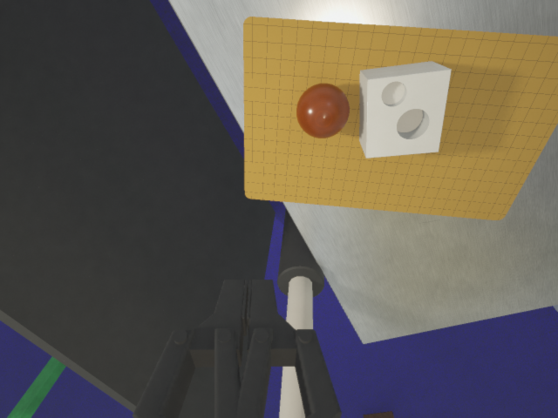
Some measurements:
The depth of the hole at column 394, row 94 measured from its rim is 0.010 metres.
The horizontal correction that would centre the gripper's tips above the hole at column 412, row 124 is 0.148 metres.
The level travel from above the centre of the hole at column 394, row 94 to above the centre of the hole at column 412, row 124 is 0.044 metres.
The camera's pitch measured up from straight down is 34 degrees.
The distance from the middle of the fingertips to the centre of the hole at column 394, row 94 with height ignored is 0.121 metres.
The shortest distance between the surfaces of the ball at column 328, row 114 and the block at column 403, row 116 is 0.017 metres.
